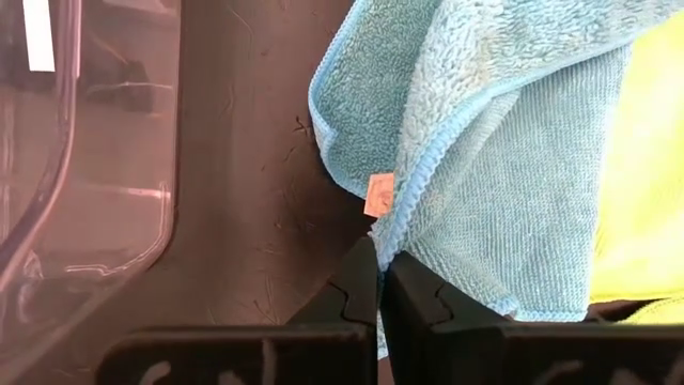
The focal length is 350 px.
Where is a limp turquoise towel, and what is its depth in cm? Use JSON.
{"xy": [464, 92], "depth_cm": 11.2}
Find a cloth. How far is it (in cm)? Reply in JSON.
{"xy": [637, 267], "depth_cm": 17.2}
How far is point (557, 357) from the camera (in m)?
0.036
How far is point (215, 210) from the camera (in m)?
0.153
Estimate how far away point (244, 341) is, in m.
0.035
